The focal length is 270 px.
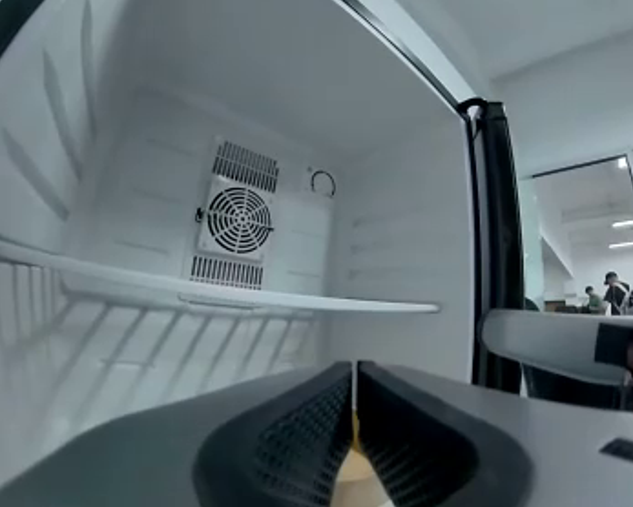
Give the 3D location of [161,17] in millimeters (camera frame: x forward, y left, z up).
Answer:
(180, 144, 203)

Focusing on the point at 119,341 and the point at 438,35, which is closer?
the point at 119,341

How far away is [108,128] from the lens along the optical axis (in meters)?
0.237

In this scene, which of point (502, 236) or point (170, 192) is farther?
point (170, 192)

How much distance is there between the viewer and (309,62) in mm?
242

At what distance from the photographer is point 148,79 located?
0.258m

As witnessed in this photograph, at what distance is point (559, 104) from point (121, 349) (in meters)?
3.212

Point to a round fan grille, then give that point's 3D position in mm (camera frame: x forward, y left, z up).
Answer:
(239, 217), at (336, 95, 43)

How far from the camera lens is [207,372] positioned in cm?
30.4

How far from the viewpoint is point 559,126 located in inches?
70.10

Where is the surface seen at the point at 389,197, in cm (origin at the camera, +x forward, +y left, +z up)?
(37.1, -10.2, 7.8)

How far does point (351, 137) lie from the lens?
0.365 m

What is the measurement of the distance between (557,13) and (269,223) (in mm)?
3005

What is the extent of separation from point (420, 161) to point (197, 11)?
0.306 meters

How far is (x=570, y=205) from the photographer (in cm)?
219.1

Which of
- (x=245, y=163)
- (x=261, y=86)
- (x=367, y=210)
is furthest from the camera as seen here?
(x=367, y=210)

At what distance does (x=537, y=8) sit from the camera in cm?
133.9

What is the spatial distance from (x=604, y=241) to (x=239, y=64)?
3770mm
